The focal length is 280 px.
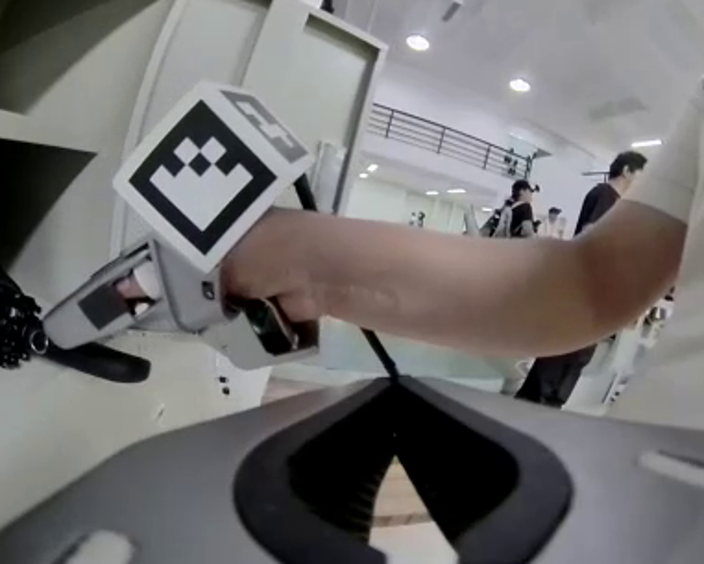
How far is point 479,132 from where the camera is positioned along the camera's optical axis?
5.291m

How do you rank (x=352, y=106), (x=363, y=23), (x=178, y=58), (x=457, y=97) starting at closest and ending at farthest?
(x=178, y=58) → (x=352, y=106) → (x=363, y=23) → (x=457, y=97)

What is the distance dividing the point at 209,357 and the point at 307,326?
549 millimetres

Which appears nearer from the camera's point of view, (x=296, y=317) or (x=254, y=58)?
(x=296, y=317)

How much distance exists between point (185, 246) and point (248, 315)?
60 millimetres

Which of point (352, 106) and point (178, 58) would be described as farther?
point (352, 106)

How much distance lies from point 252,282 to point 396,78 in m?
6.493

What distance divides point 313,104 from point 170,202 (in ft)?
0.826

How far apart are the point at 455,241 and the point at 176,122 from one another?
0.536 ft

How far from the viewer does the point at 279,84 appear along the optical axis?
10.27 inches

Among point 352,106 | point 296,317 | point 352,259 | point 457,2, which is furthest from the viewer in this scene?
point 457,2

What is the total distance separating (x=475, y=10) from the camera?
8.856 feet

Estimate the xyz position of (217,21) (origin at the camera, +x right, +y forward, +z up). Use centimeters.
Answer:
(-15.4, 21.0, 26.9)

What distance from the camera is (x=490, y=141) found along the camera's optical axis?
534.8 centimetres

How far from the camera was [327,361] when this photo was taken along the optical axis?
1.603 meters

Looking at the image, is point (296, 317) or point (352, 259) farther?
point (296, 317)

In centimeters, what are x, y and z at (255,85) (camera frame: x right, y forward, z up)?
(-10.8, 24.9, 20.5)

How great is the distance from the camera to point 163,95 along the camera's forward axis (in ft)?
0.722

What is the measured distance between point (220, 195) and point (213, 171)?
0.036 feet

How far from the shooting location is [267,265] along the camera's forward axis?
14.9 centimetres

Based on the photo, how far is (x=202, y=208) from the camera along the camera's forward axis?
115 mm

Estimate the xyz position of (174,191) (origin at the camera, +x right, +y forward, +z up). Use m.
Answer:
(-0.079, 0.110, 0.038)

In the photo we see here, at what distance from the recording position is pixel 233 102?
0.347 feet
